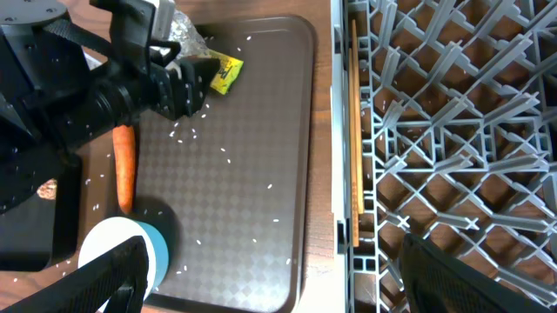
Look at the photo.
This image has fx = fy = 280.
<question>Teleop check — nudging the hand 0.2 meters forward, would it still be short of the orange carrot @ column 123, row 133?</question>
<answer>yes</answer>
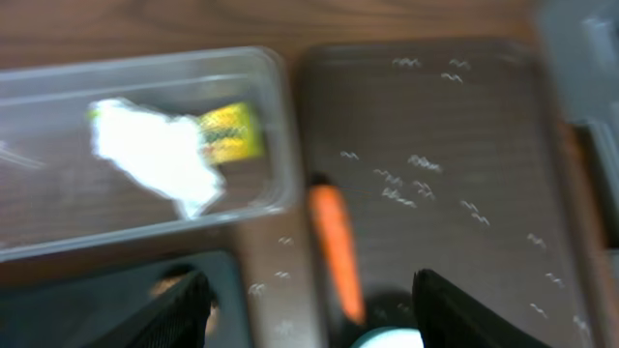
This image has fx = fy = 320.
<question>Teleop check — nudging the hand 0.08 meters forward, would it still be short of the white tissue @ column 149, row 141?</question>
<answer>yes</answer>
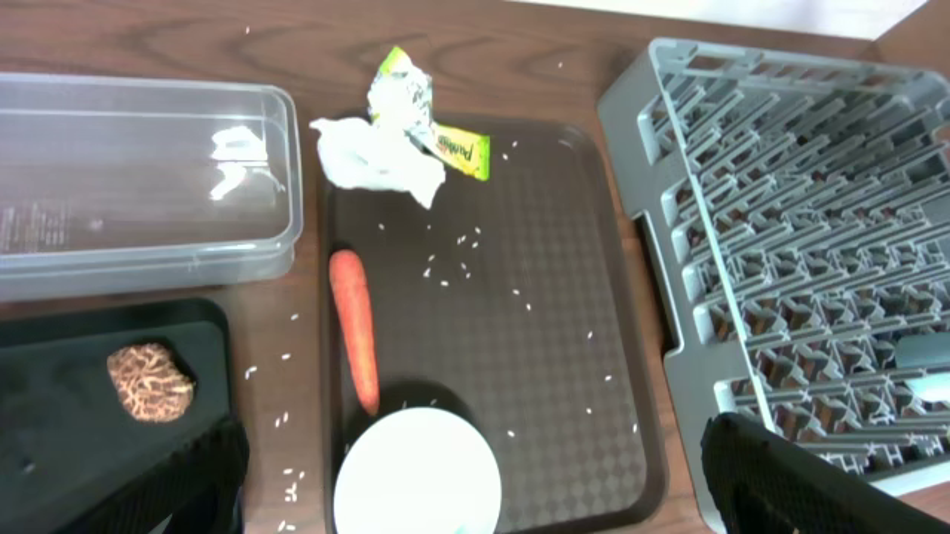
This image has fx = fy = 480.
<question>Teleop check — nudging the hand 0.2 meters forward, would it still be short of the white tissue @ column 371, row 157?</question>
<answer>yes</answer>
